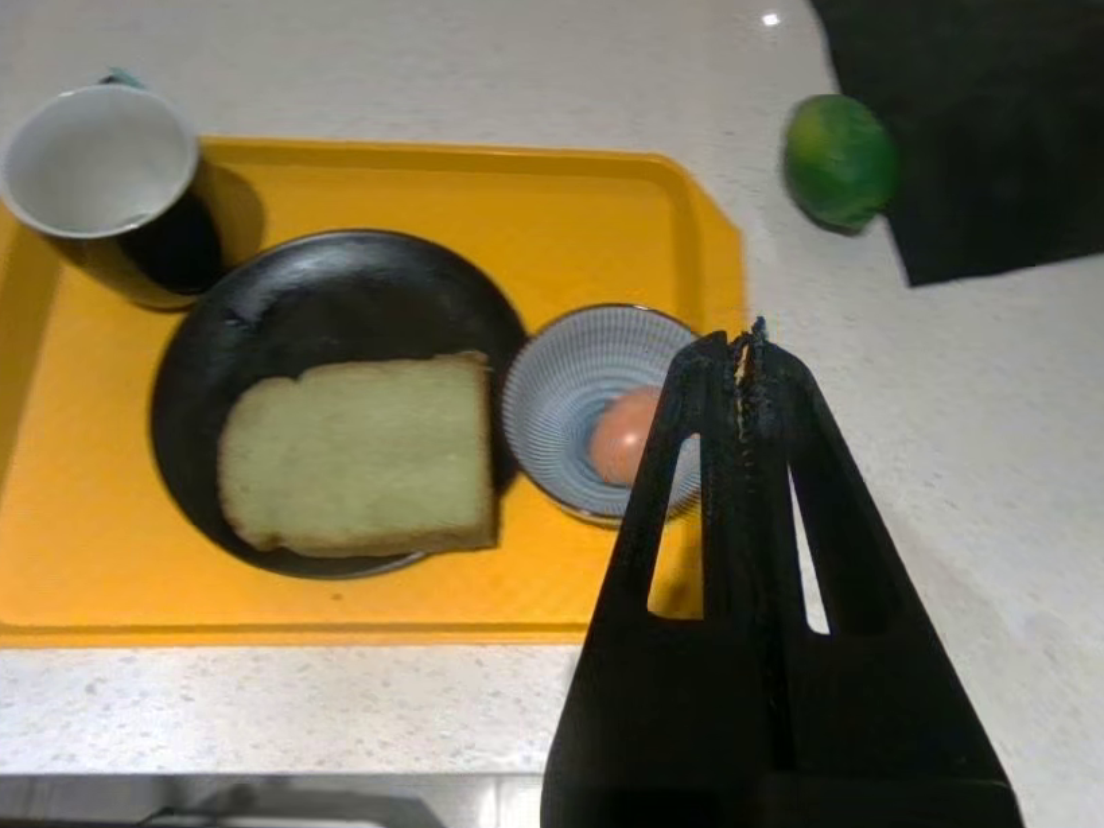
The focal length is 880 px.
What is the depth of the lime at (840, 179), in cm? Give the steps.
Actual size ≈ 7.8 cm
Endpoints: (840, 96), (840, 229)
Size in pixels = 229 - 96 = 133 px
Depth = focal length · actual size / size in pixels = 880 · 7.8 / 133 = 51.6 cm
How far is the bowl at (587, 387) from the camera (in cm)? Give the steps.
Actual size ≈ 10.9 cm
Endpoints: (545, 492), (622, 304)
Size in pixels = √((622 - 545)² + (492 - 304)²) = 203 px
Depth = focal length · actual size / size in pixels = 880 · 10.9 / 203 = 47.3 cm
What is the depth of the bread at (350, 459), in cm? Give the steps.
Actual size ≈ 13.6 cm
Endpoints: (218, 470), (489, 449)
Size in pixels = √((489 - 218)² + (470 - 449)²) = 272 px
Depth = focal length · actual size / size in pixels = 880 · 13.6 / 272 = 44.0 cm
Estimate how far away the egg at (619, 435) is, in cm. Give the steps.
Actual size ≈ 4.9 cm
Endpoints: (606, 481), (632, 391)
Size in pixels = √((632 - 606)² + (481 - 391)²) = 94 px
Depth = focal length · actual size / size in pixels = 880 · 4.9 / 94 = 45.9 cm
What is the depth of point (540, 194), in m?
0.551
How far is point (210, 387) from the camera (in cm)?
46.9
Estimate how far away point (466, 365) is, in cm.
47.1
